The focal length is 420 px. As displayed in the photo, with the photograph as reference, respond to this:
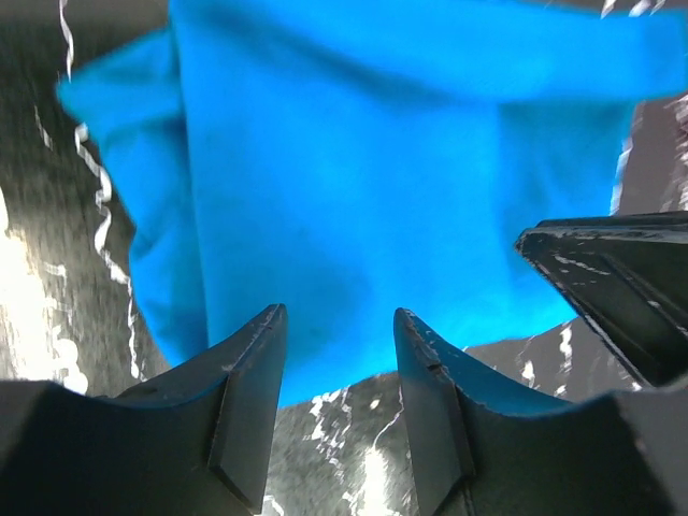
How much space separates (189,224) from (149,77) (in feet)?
0.17

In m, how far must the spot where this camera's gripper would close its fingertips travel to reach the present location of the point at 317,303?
0.01

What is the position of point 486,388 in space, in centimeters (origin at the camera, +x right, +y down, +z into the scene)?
(2.6, 2.4, 7.8)

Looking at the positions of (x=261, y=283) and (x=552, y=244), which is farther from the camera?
(x=552, y=244)

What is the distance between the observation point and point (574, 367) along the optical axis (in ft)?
1.05

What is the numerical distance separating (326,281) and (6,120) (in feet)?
0.42

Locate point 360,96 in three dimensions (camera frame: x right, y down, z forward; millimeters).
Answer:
(6, -62, 157)

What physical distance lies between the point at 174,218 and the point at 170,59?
57 mm

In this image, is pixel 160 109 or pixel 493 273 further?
pixel 493 273

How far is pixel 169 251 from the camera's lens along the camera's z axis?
0.15 metres

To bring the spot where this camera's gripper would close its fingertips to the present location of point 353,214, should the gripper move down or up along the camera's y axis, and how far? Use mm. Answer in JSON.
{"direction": "up", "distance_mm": 37}

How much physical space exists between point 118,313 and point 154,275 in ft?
0.14

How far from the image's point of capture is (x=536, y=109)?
0.623 ft

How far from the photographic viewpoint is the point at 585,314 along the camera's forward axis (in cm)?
17.2

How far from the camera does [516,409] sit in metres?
0.06

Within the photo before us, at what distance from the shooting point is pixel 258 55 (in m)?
0.15

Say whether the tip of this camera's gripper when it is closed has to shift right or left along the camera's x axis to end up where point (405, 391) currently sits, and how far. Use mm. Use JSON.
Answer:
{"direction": "right", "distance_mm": 20}

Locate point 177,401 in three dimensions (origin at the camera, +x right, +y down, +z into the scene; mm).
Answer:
(-25, 21, 62)

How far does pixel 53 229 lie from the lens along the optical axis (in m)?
0.16

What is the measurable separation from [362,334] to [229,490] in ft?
0.30

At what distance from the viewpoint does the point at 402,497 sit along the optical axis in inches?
10.76

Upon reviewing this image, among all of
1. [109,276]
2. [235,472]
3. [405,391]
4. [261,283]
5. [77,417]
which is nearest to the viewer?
[77,417]

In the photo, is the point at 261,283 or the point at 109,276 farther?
the point at 109,276

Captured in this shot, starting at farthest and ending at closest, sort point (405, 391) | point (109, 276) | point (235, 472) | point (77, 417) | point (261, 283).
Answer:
point (109, 276)
point (261, 283)
point (405, 391)
point (235, 472)
point (77, 417)

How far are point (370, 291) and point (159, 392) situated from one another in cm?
10.3

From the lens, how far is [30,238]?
15.9cm

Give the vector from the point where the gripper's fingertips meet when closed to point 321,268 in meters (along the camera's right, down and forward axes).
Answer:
(-0.007, -0.017, 0.006)
